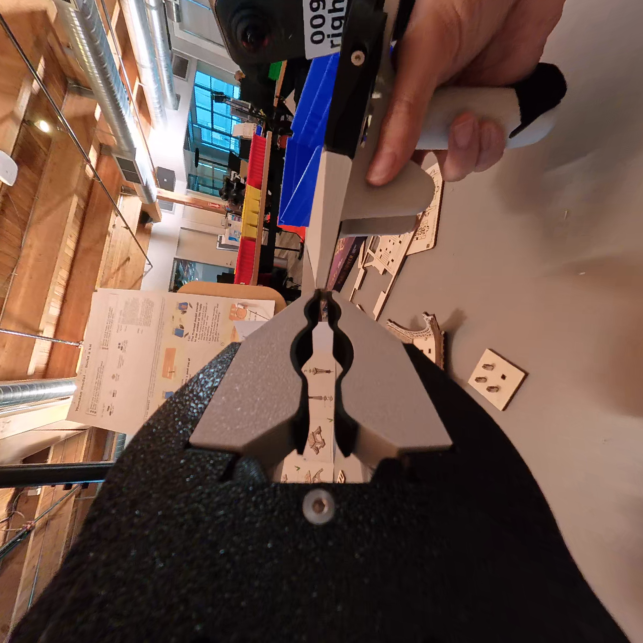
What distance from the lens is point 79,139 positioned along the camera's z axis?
3.871 meters

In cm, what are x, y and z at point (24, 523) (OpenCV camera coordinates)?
(-428.7, 291.4, 389.6)

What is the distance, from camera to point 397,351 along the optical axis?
9.3 centimetres

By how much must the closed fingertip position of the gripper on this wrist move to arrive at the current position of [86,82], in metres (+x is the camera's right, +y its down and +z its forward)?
(-3.487, -3.527, 3.851)

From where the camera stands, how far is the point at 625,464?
0.429 ft

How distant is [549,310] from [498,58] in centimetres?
14.2

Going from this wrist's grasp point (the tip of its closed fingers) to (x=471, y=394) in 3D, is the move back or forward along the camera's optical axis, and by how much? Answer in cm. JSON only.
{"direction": "forward", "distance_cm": 6.1}

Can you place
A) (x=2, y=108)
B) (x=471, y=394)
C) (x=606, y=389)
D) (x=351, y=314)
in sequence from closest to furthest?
1. (x=351, y=314)
2. (x=606, y=389)
3. (x=471, y=394)
4. (x=2, y=108)

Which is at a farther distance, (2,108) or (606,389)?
(2,108)

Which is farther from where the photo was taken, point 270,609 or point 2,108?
point 2,108

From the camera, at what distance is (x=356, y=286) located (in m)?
0.418

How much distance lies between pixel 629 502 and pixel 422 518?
6.26 inches

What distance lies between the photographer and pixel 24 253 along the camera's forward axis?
3.441 metres

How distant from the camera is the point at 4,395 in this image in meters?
2.430

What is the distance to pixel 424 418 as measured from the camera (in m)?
0.071

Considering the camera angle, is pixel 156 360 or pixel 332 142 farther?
pixel 156 360

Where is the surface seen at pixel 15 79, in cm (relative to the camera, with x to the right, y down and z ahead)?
(-304.0, -240.2, 267.8)

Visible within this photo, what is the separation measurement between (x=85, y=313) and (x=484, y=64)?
19.806 feet

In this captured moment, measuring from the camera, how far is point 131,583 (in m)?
0.041

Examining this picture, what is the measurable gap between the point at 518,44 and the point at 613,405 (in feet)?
0.619

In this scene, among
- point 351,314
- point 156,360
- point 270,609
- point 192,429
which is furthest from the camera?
point 156,360

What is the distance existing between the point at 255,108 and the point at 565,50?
164.61 inches

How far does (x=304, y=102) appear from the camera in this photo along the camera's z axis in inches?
20.71

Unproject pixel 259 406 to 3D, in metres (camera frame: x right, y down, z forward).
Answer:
(-0.017, 0.023, 0.074)

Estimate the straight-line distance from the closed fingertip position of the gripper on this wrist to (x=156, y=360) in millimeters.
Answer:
514

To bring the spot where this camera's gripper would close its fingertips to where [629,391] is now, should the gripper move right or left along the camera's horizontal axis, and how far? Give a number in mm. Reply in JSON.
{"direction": "right", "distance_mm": 151}

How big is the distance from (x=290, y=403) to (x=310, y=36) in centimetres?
21.8
